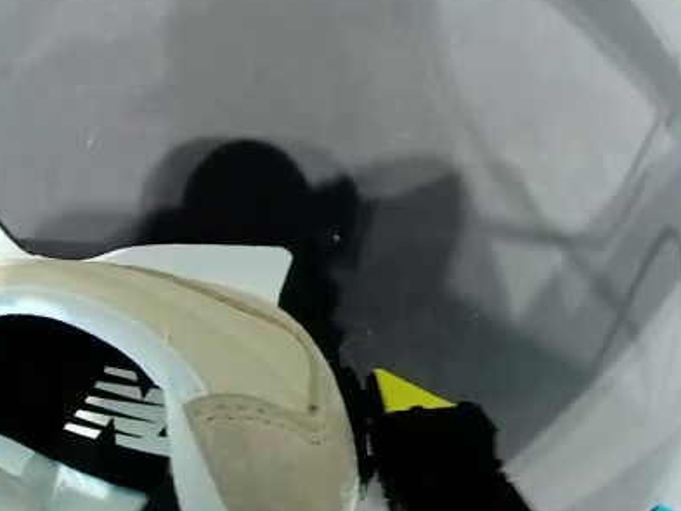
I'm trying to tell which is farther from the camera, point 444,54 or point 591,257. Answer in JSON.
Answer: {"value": "point 591,257"}
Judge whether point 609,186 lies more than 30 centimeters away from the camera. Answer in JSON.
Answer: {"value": false}
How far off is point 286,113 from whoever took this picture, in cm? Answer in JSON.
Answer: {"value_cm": 14.1}
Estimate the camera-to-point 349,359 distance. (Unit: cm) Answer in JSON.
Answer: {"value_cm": 15.2}
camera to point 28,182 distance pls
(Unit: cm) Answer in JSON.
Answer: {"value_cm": 12.0}
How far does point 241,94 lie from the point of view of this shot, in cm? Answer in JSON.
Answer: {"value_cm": 13.7}
